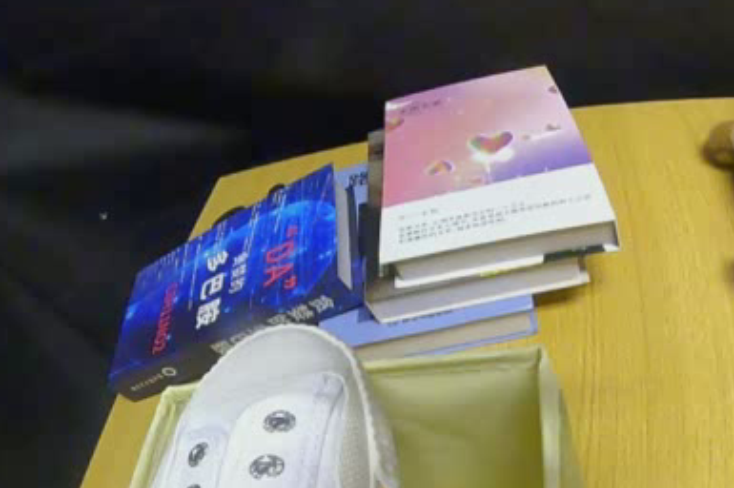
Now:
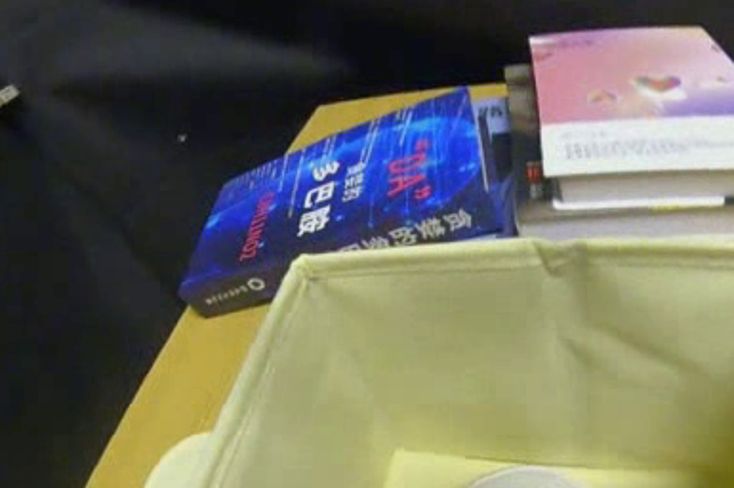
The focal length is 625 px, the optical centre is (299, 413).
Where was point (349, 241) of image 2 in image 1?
[237, 331]
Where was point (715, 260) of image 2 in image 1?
[461, 367]
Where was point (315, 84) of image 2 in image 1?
[216, 153]
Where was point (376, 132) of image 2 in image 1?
[257, 217]
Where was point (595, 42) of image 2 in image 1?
[443, 101]
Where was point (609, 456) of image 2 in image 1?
out of view
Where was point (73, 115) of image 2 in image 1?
[0, 207]
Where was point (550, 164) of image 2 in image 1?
[385, 250]
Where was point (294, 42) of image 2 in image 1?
[192, 115]
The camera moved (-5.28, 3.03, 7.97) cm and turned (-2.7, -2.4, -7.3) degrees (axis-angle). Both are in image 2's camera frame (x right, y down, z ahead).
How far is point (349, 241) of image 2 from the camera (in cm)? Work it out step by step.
In image 1: (237, 331)
Lens distortion: too large to triangulate
Estimated depth ≈ 42.0 cm
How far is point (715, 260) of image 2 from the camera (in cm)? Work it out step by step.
In image 1: (461, 367)
Lens distortion: too large to triangulate
Estimated depth ≈ 15.5 cm
